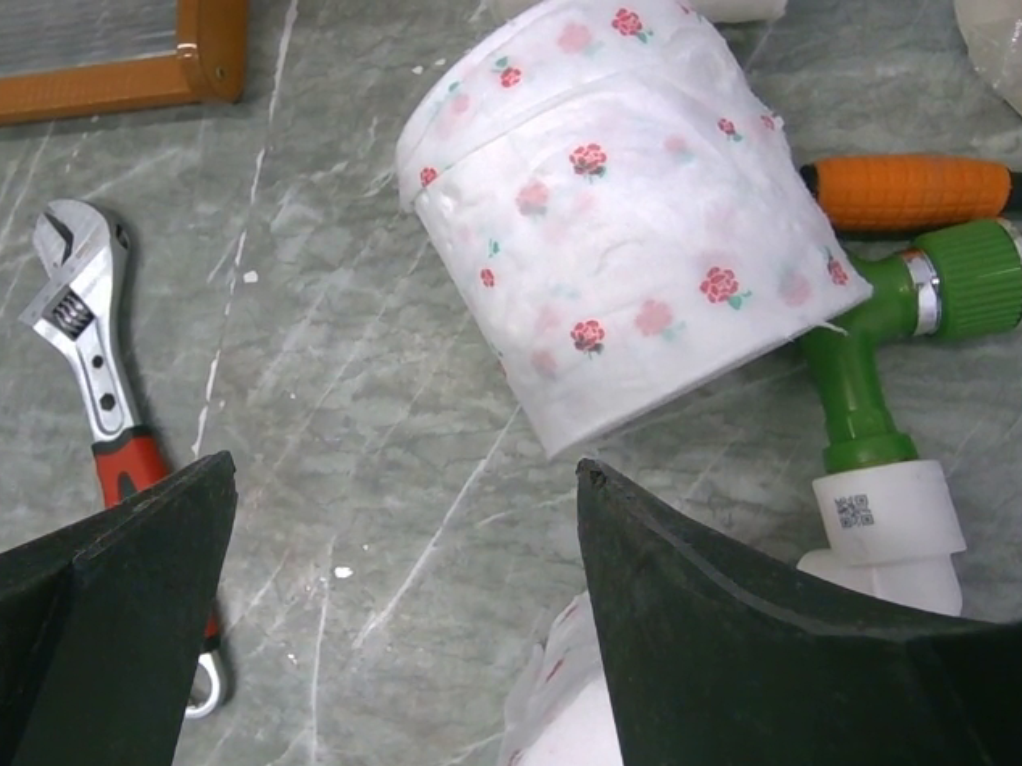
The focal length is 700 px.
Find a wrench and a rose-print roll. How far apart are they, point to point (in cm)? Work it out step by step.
Wrench: at (79, 234), depth ≈ 34.0 cm
Rose-print roll: at (606, 194), depth ≈ 18.8 cm
Difference across the image ≈ 21.9 cm
Depth difference = 34.0 - 18.8 = 15.2 cm
Straight-line distance = √(difference across the image² + depth difference²) = √(21.9² + 15.2²) = 26.7 cm
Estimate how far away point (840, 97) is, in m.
0.270
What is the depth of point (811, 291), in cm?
18.2
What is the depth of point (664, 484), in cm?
27.7
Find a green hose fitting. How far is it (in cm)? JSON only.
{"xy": [958, 286], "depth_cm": 22.5}
